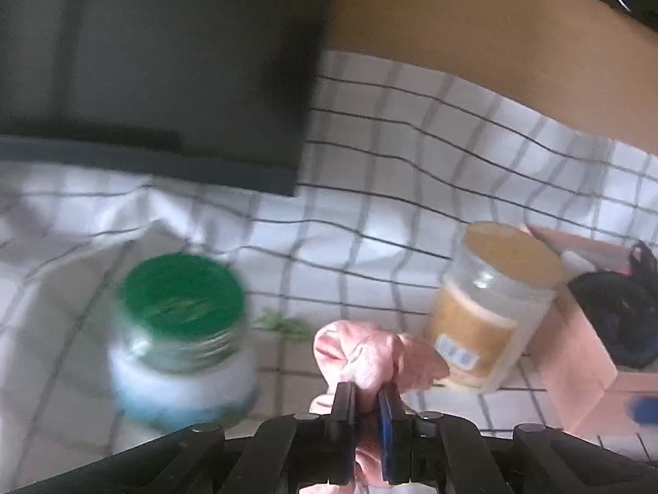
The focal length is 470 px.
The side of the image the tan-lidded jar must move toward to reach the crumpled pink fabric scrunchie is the left.
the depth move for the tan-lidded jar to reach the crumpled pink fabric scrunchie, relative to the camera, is closer
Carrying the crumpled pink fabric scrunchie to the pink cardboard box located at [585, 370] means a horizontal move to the right in the frame.
